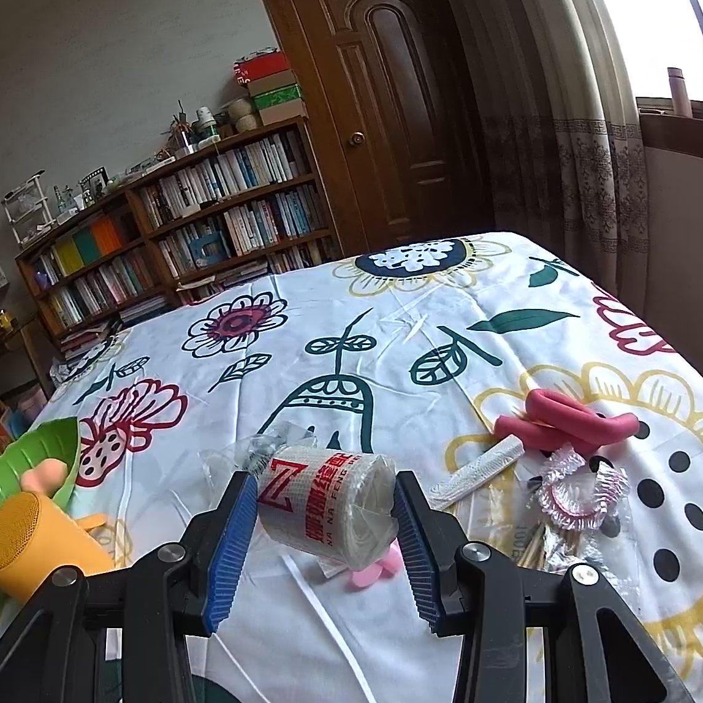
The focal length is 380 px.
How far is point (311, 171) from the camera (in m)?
1.41
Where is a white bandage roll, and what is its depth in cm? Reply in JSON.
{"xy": [325, 502], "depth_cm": 11.0}
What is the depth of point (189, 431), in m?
0.32
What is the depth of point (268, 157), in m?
1.38
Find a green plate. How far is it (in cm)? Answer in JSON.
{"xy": [36, 444], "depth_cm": 32.3}
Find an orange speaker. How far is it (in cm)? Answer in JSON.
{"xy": [29, 538], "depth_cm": 14.4}
